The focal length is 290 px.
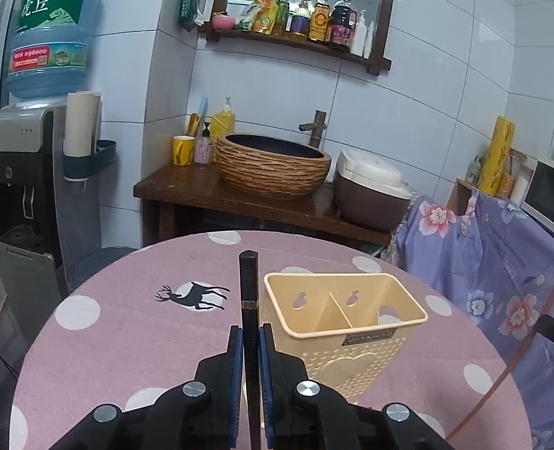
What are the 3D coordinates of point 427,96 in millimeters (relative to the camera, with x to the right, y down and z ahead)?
(686, -597, 1090)

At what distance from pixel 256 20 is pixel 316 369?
3.790 ft

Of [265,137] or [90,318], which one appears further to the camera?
[265,137]

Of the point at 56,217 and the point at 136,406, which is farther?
the point at 56,217

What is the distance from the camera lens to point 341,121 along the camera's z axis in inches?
45.78

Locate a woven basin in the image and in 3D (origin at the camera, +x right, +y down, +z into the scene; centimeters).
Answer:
[272, 163], at (-1.2, -17.4, 80.2)

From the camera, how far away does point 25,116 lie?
1.552 feet

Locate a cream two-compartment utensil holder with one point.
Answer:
(344,320)

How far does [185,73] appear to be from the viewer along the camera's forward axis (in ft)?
3.27

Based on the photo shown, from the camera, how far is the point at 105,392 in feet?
0.76

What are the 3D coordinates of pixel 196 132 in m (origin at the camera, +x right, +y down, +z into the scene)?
(-0.320, -0.388, 1.117)

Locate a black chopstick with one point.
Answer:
(249, 292)

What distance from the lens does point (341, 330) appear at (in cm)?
19.7

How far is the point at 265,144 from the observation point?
1109mm

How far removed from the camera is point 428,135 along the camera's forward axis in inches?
45.80

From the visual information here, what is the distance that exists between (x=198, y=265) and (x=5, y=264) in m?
0.78

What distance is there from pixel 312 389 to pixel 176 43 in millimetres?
1076

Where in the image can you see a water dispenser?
(25, 208)

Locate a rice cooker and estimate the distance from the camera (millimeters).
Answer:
(373, 189), 761 millimeters

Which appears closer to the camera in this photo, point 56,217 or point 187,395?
point 187,395

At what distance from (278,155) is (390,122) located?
2.185ft

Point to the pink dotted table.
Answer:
(119, 339)

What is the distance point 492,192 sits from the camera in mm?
1012
